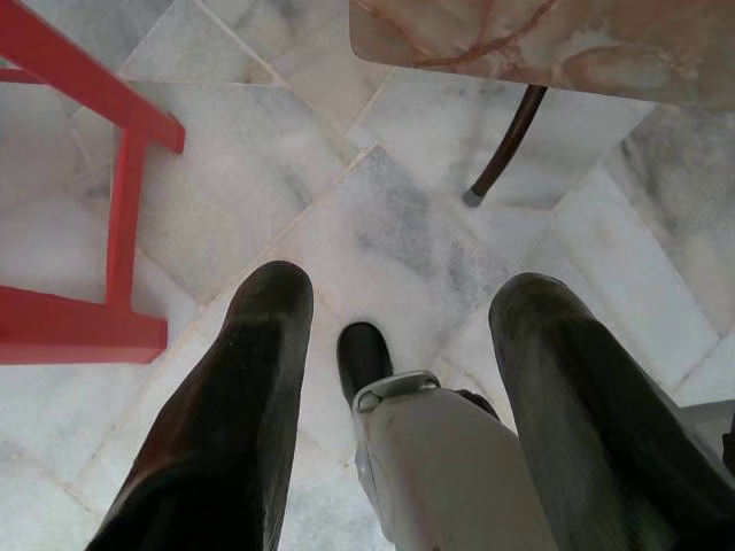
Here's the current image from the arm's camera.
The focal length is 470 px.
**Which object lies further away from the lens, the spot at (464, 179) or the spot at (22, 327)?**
spot at (464, 179)

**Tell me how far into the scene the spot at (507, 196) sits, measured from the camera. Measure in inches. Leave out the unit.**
26.9

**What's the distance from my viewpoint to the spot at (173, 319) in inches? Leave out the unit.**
25.1

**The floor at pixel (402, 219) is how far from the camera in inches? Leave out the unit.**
26.3

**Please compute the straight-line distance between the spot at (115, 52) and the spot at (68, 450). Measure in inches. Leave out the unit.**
21.9

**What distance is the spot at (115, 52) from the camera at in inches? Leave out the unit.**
25.9

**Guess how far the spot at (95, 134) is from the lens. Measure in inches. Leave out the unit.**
25.1

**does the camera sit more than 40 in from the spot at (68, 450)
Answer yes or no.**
No.

